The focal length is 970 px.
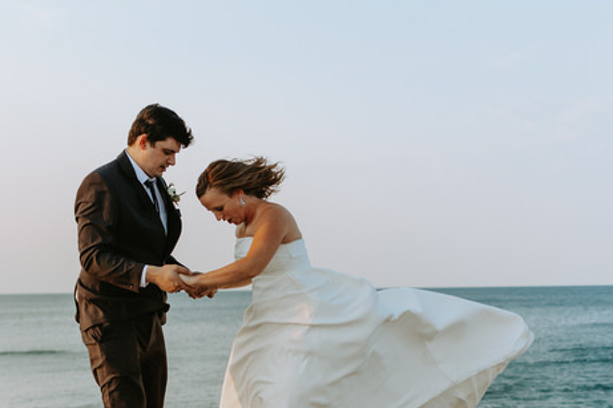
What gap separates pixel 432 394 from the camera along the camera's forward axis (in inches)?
192

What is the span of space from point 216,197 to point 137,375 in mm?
916

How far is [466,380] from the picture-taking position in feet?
16.3

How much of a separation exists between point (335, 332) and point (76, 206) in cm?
136

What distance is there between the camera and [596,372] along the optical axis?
118ft

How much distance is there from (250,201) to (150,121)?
1.98ft

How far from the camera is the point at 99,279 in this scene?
4.45 m

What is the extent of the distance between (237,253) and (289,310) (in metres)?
0.39

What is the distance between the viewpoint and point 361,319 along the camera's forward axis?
461cm

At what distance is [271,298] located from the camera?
4.55m

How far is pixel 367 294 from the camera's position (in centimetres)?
472

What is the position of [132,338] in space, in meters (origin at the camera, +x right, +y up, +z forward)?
(-0.82, -0.63, 4.49)

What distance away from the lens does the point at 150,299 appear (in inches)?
179

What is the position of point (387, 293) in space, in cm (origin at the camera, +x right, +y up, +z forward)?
(41, -46, 494)

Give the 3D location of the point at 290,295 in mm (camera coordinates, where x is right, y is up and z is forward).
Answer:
(-77, -433, 4534)

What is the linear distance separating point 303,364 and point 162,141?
1.24 meters

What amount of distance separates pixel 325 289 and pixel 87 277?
1.13 metres

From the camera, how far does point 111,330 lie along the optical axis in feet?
14.5
